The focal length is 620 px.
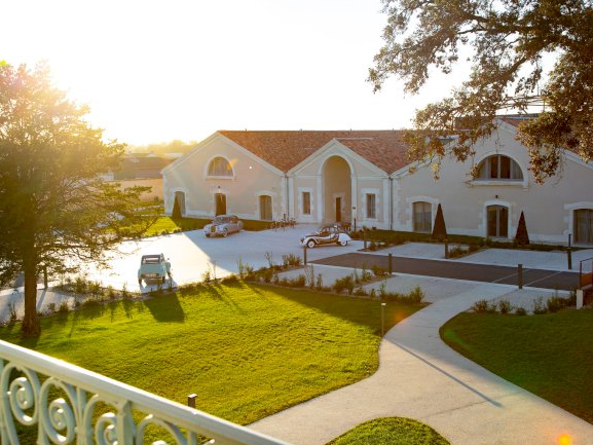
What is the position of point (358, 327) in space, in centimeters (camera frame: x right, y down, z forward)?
(181, 308, 1833)

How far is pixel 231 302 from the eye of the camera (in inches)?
879

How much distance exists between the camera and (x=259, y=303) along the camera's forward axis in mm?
21969

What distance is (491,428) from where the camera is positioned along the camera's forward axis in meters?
11.1

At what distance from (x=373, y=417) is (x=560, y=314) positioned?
31.2 ft

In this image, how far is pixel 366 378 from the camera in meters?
13.9

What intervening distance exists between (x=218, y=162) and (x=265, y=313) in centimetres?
3170

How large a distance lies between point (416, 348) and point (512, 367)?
8.44 feet

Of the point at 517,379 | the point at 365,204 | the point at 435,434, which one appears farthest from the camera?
the point at 365,204

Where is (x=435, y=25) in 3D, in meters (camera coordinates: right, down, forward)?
(3.76, -5.35, 16.93)

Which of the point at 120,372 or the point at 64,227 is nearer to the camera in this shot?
the point at 120,372

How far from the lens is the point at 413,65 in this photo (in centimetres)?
1746

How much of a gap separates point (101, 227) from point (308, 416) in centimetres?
949

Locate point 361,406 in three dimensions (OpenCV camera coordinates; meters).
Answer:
(1.27, 3.62, 12.30)

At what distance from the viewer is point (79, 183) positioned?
18.0 metres

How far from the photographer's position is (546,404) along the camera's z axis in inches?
476

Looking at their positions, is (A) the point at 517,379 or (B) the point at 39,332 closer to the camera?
(A) the point at 517,379

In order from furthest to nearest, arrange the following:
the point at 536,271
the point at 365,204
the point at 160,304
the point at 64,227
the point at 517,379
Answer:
the point at 365,204 → the point at 536,271 → the point at 160,304 → the point at 64,227 → the point at 517,379

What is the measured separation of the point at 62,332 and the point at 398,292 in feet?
38.8

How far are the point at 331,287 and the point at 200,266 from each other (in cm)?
889

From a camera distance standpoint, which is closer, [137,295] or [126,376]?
[126,376]

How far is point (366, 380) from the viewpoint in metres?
13.8

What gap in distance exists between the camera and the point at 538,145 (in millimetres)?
18113
